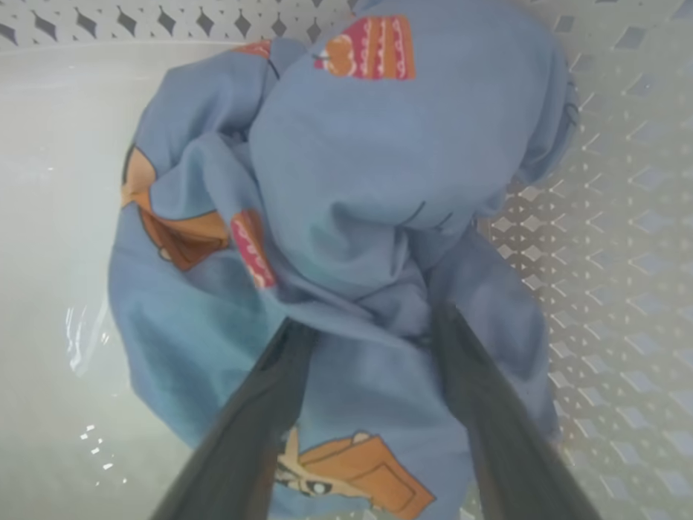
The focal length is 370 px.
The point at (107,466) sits 172 millimetres from the camera.
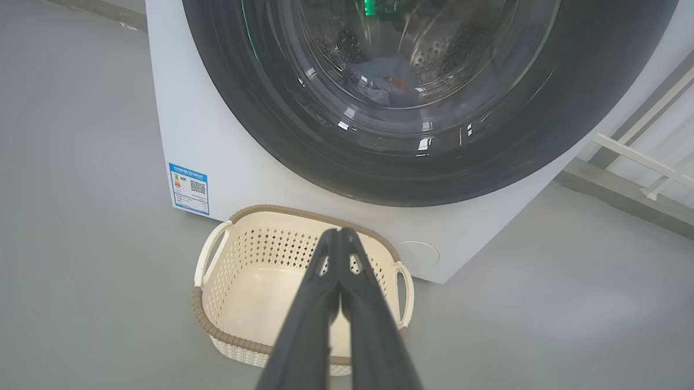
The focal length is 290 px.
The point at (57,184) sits 509 millimetres from the camera.
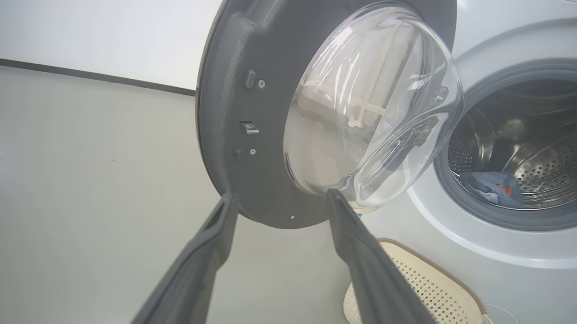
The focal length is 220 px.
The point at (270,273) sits 566 millimetres from the camera.
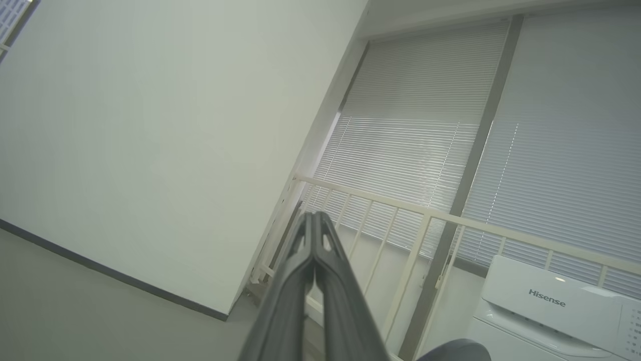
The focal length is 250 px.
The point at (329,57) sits 1464 millimetres from the camera.
